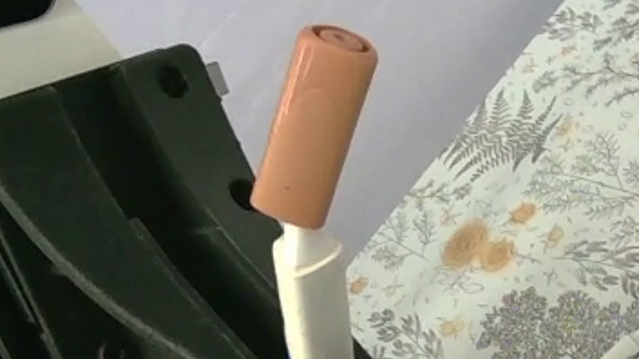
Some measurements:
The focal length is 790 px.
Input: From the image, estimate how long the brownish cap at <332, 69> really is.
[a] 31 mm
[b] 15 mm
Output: [a] 31 mm
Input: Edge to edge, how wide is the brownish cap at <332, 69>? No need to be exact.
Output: 12 mm
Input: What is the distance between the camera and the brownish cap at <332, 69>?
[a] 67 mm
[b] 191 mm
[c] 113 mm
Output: [c] 113 mm
